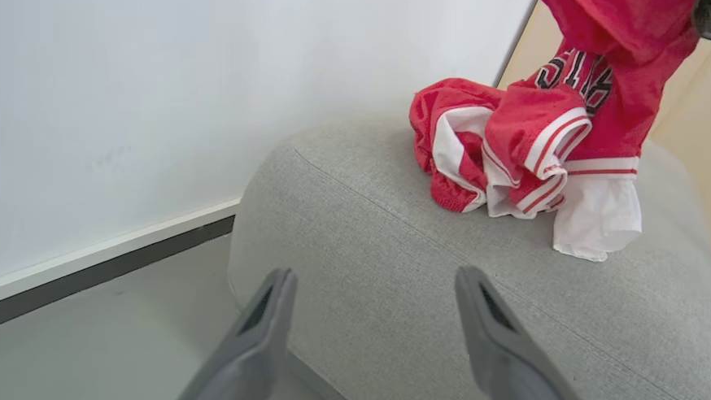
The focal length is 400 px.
Q1. Is it the spot at pixel 477,152 or the clothing @ 528,142 that's farther from the camera?
A. the clothing @ 528,142
B. the spot at pixel 477,152
A1. B

Q2. What's the spatial distance between the clothing @ 528,142 and the spot at pixel 502,276?
A. 28.2 cm
B. 18.1 cm
C. 11.6 cm
D. 44.1 cm
A2. C

Q3. How far does the spot at pixel 707,136 lie from the point of view of this shot?
A. 255.1 cm
B. 119.3 cm
A3. B

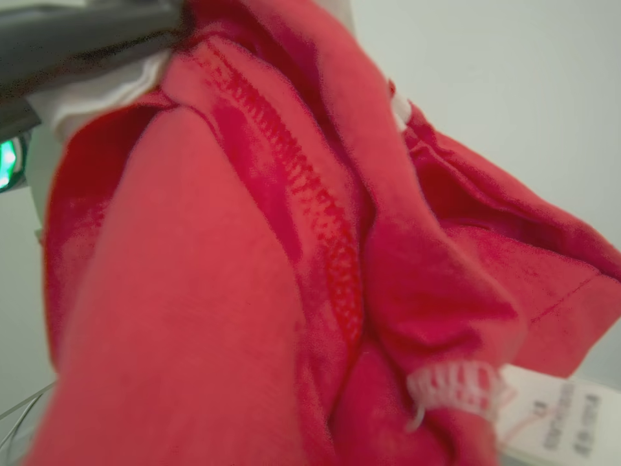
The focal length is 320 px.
Q4. Is it the spot at pixel 2,232 or the spot at pixel 595,184 that's farther from the camera?
A. the spot at pixel 595,184
B. the spot at pixel 2,232
A4. B

Q5. What's the spatial distance between the spot at pixel 595,184 and the spot at pixel 444,122?
A. 14.5 cm
B. 5.0 cm
C. 8.5 cm
D. 24.7 cm
A5. D

Q6. How far does the spot at pixel 520,74 lie from the point of view of this shot?
A. 164.7 cm
B. 86.9 cm
C. 45.8 cm
D. 24.2 cm
A6. C

